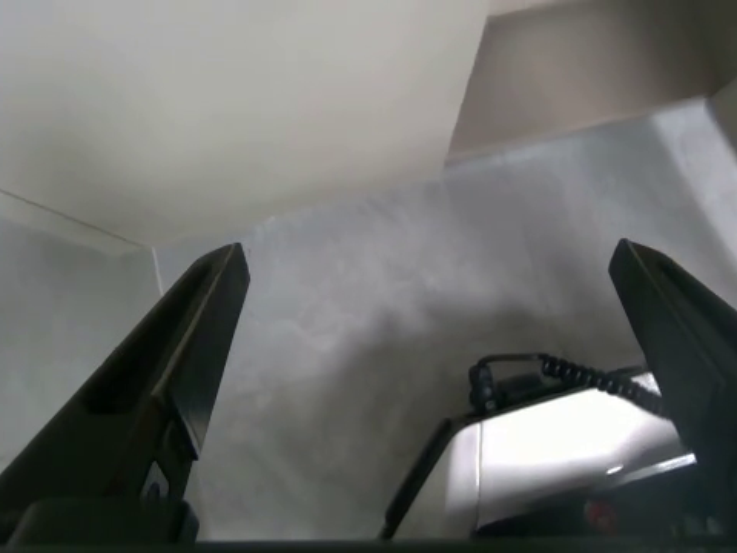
depth reading for pixel (36, 352): 47 centimetres.
pixel (349, 404)/pixel (60, 45) farther from lens: Pixel (349, 404).
depth of pixel (700, 266): 73 centimetres.
the grey floor at (364, 354) depth: 74 centimetres.
pixel (304, 515) z-depth: 71 centimetres.
